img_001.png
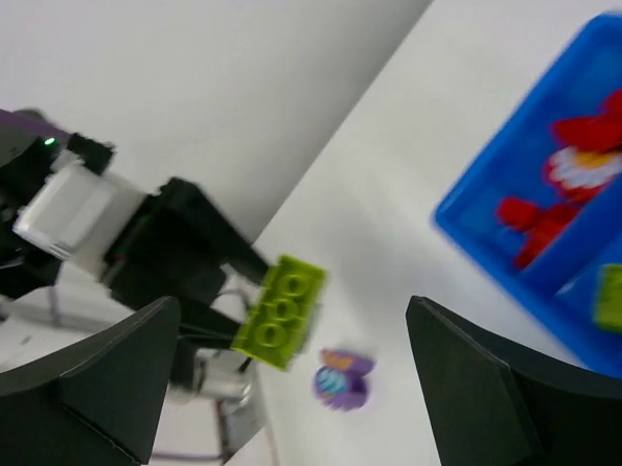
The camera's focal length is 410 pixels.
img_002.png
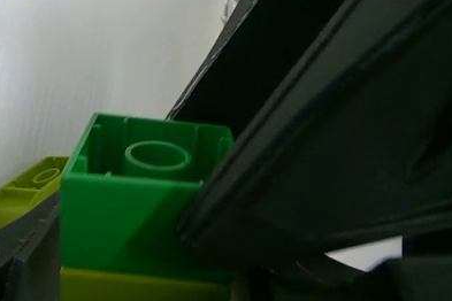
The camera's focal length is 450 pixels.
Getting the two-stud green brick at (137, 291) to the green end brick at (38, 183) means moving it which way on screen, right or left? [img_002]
left
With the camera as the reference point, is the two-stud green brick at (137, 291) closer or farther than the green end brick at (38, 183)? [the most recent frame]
closer
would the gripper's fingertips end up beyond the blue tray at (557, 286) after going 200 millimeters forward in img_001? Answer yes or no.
yes
